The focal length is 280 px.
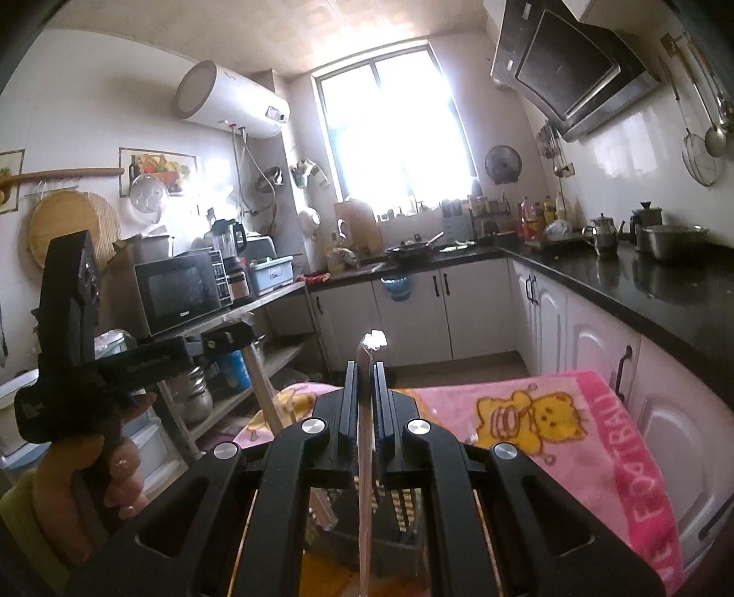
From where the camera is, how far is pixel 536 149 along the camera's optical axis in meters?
1.63

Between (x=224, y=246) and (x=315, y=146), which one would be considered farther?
(x=315, y=146)

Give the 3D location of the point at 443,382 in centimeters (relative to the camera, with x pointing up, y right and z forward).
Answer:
(-47.5, 46.7, 157.3)

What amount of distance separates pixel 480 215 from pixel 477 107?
0.92 metres

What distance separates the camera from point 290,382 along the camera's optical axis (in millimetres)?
1483

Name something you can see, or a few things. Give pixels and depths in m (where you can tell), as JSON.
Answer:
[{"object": "pink bear-print blanket", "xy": [572, 427], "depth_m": 0.345}, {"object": "microwave", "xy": [178, 289], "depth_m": 0.924}, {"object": "thin pale chopstick", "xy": [365, 482]}]

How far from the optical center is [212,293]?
1.10 meters

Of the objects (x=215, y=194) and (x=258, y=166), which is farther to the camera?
(x=258, y=166)

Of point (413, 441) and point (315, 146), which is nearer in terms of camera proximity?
point (413, 441)

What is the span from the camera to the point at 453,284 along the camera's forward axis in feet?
5.20

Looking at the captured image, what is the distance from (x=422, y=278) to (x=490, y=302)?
0.43m

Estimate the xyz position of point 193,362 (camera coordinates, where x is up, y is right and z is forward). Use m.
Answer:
(-0.033, -0.094, 0.132)

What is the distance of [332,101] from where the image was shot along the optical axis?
213.2cm

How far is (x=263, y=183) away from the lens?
186.2cm

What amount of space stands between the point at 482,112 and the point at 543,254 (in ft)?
4.95

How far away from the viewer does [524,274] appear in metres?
1.19

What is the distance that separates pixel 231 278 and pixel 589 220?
6.515ft

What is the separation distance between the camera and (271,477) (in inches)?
2.27
